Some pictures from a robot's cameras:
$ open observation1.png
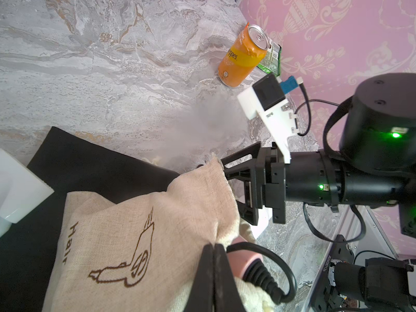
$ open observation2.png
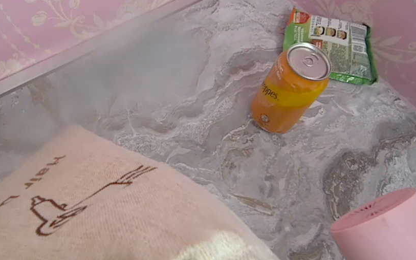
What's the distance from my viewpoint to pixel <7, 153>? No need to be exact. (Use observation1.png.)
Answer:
About 7 inches.
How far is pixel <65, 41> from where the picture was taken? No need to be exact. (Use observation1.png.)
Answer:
Estimated at 11 inches.
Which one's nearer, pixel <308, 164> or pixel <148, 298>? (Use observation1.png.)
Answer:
Pixel <148, 298>, it seems.
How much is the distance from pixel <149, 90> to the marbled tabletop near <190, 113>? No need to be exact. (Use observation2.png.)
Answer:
roughly 3 inches
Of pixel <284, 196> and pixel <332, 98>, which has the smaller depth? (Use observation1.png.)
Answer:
pixel <284, 196>
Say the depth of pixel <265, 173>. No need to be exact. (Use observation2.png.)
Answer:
About 19 inches from the camera.
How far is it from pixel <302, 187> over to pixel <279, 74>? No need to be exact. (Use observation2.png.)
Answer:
Around 6 inches.
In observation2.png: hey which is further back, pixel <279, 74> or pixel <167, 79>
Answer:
Pixel <167, 79>, by depth.
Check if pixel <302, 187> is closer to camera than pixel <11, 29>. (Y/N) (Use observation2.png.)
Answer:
N
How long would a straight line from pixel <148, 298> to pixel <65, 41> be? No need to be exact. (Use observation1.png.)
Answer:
It comes to 14 inches.
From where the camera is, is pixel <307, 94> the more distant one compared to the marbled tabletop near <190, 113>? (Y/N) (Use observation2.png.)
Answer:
N
